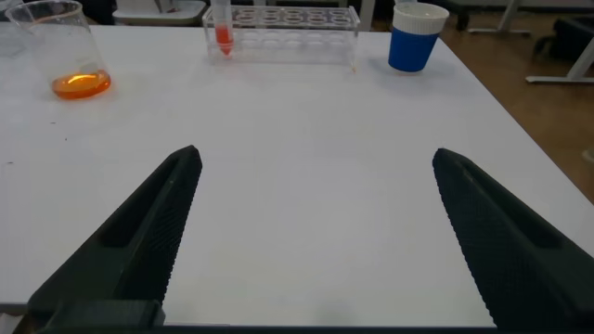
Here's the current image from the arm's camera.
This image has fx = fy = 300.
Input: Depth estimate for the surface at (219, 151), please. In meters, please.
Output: Depth: 0.343 m.
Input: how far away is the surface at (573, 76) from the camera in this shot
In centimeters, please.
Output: It's about 194.8 cm away.
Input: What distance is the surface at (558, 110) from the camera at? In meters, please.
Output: Roughly 1.766 m.
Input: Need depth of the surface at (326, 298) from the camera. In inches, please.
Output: Estimated at 8.9 in.
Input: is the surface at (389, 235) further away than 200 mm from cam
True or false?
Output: True
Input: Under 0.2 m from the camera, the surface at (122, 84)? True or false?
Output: False
